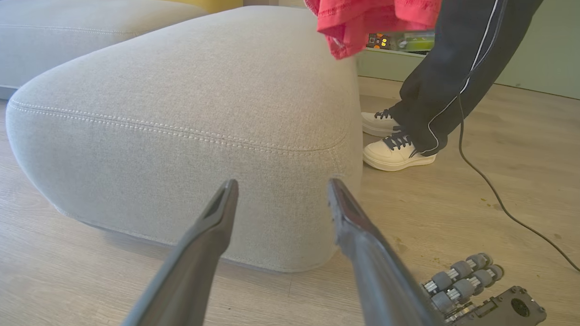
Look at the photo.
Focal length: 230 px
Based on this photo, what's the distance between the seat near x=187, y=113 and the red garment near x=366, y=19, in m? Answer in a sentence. The segment joining the seat near x=187, y=113 and the red garment near x=366, y=19 has a length of 0.236 meters.
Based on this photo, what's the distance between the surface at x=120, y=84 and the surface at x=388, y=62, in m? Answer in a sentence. The segment joining the surface at x=120, y=84 and the surface at x=388, y=62 has a length of 1.564 meters.
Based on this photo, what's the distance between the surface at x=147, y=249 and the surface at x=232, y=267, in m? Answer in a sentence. The segment joining the surface at x=147, y=249 and the surface at x=232, y=267 has a length of 0.199 meters.
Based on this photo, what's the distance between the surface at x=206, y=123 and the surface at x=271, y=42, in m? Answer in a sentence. The segment joining the surface at x=206, y=123 and the surface at x=271, y=42 has a length of 0.271 meters.
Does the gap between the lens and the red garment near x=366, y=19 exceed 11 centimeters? yes
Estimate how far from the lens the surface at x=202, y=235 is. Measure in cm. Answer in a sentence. The distance between the lens and the surface at x=202, y=235 is 7.3 centimeters.
